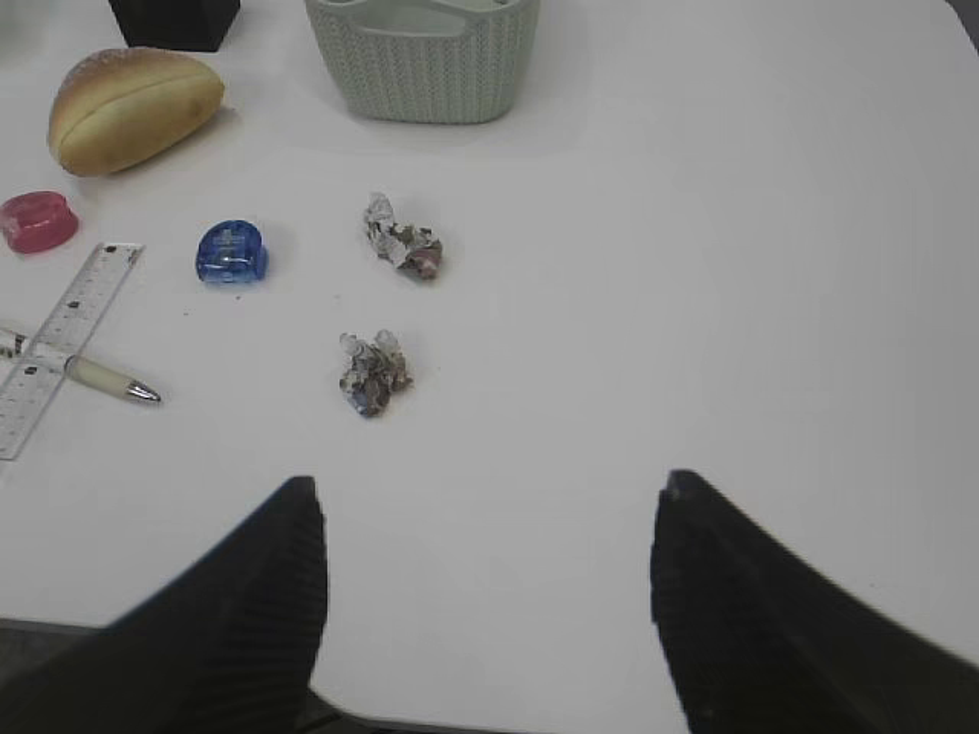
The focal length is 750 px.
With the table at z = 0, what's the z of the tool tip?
The tool tip's height over the table is 22.5 centimeters.
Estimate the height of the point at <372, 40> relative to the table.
Measured up from the table, the point at <372, 40> is at 7.3 centimeters.
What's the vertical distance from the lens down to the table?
The camera is 33.8 centimeters above the table.
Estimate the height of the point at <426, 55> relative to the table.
Measured up from the table, the point at <426, 55> is at 6.4 centimeters.
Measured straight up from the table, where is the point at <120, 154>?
Measured up from the table, the point at <120, 154> is at 2.6 centimeters.
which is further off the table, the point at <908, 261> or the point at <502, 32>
The one that's higher is the point at <502, 32>.
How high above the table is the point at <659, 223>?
Relative to the table, the height of the point at <659, 223> is 0.0 centimeters.
